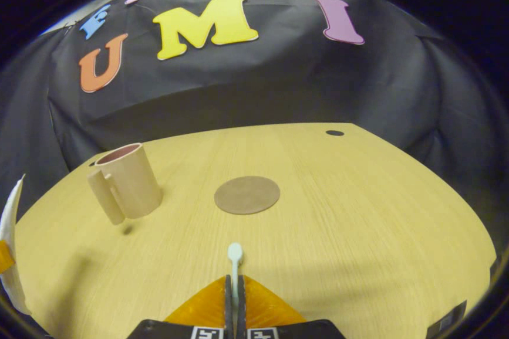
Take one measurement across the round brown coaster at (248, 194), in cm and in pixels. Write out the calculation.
Actual size ~ 8.7 cm
Opposite edges: (215, 195), (279, 195)
Size in pixels = 279 - 215 = 64 px
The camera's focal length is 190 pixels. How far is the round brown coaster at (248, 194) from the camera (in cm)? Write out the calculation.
Distance from the camera = focal length * actual size / size in pixels = 190 * 8.7 / 64 = 25.8 cm
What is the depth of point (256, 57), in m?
0.430
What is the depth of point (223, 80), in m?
0.496
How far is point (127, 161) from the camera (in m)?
0.192
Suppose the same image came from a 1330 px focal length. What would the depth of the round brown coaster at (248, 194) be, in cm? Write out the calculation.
Distance from the camera = focal length * actual size / size in pixels = 1330 * 8.7 / 64 = 180.8 cm
